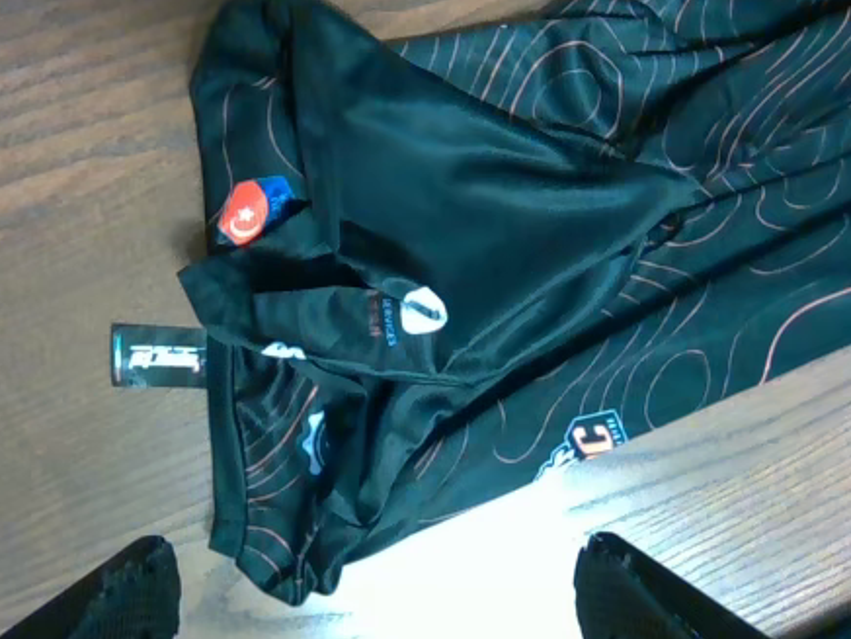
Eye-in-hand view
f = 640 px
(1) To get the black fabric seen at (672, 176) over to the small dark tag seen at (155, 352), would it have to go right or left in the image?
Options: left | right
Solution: left
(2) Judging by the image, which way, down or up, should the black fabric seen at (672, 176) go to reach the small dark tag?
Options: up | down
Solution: down
